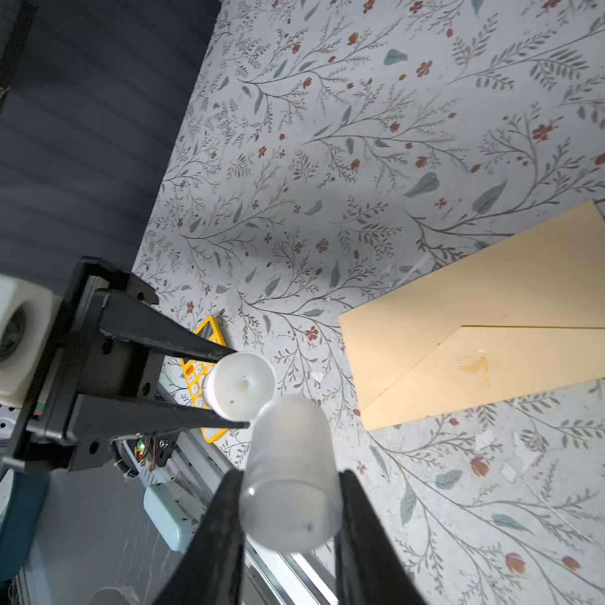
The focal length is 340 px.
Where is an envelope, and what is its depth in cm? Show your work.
Position in the image: (539, 316)
Edge pixels: (491, 246), (526, 394)
Apparent size = √((526 − 491)² + (394 − 246)²) = 152 px
Actual size ≈ 11.0 cm
Distance = focal length × actual size / apparent size = 340 × 11.0 / 152 = 24.6 cm
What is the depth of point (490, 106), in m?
0.30
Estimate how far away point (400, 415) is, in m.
0.30
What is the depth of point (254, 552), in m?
0.37
